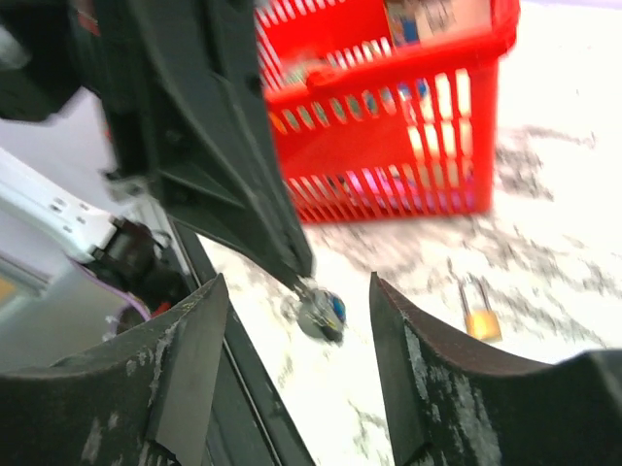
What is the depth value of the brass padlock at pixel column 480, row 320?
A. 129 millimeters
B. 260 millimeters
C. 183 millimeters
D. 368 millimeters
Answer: D. 368 millimeters
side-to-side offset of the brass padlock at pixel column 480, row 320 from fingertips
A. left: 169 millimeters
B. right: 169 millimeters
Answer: B. right: 169 millimeters
